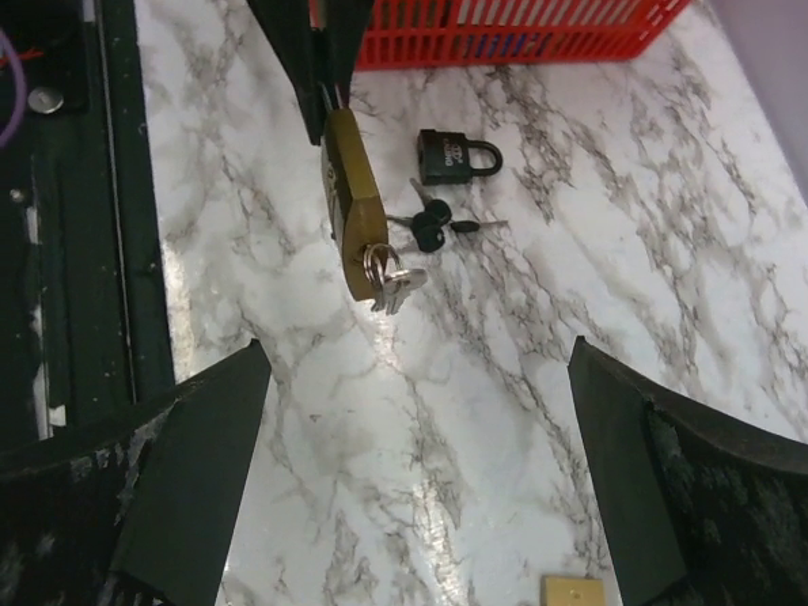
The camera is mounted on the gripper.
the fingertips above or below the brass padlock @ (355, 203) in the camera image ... below
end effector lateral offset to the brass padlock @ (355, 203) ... left 0.8 inches
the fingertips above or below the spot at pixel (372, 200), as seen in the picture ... below
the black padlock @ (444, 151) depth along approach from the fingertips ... 14.6 inches
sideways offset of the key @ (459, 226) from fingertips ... right 1.2 inches
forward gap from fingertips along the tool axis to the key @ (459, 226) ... 12.2 inches
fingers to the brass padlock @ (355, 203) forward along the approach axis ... 1.9 inches
